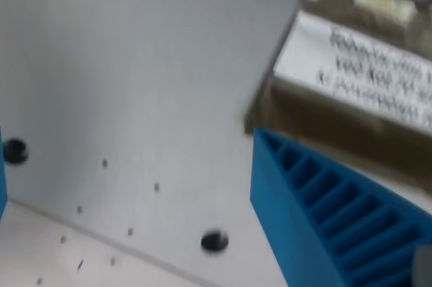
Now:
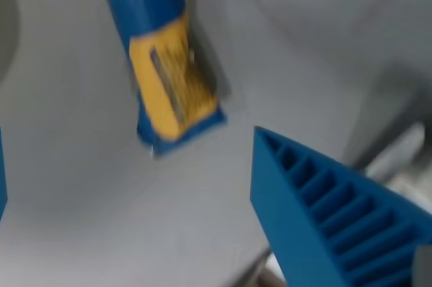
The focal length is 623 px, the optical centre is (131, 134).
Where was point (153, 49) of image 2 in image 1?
out of view
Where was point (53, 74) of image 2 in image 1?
out of view
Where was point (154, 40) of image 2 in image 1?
out of view
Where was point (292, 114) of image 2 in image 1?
out of view
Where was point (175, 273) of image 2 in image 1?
[194, 106]
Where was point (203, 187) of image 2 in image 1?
[192, 14]
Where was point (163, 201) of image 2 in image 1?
[162, 39]
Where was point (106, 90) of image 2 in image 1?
out of view
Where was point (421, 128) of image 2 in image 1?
out of view
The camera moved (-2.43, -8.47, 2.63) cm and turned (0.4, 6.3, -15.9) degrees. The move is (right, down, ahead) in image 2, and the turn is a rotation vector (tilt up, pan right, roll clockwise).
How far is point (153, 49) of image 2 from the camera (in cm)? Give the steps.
In image 1: out of view, so can't triangulate
Depth by eye ≈ 26.0 cm
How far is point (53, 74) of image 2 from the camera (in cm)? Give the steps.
In image 1: out of view, so can't triangulate
Depth by eye ≈ 29.8 cm
